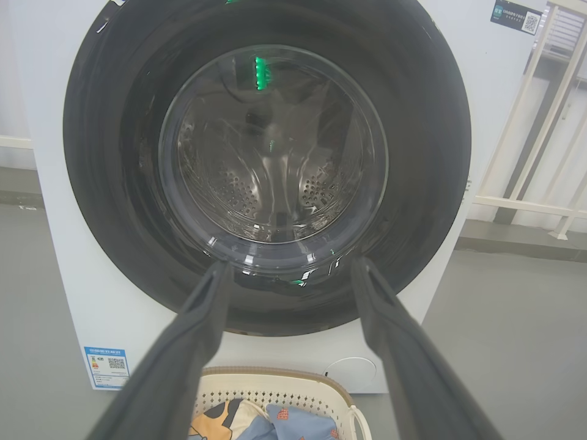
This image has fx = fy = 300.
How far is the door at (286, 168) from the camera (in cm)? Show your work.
Actual size ~ 45.1 cm
Edge pixels: (68, 168), (468, 168)
Size in the image = 468 - 68 = 400 px
Distance = focal length * actual size / size in the image = 300 * 45.1 / 400 = 33.8 cm
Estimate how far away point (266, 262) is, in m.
0.462
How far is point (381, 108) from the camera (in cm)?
34.2
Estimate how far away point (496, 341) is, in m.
0.794
